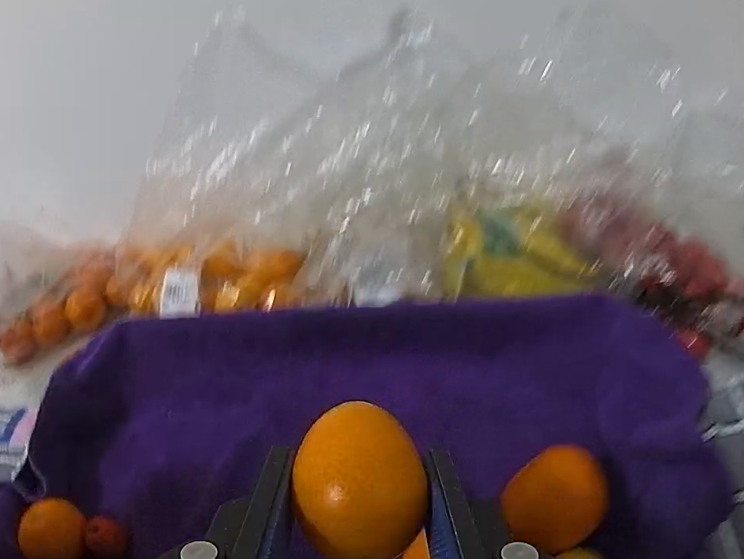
1. Judging by the photo, is the orange at (360, 486) more to the left or more to the right than the purple towel at (160, 427)?
right
2. Destination is the orange at (360, 486). Moving the purple towel at (160, 427) there: closer to the camera or farther from the camera?
closer
3. Is the orange at (360, 486) less broad than 0.71 in?
no
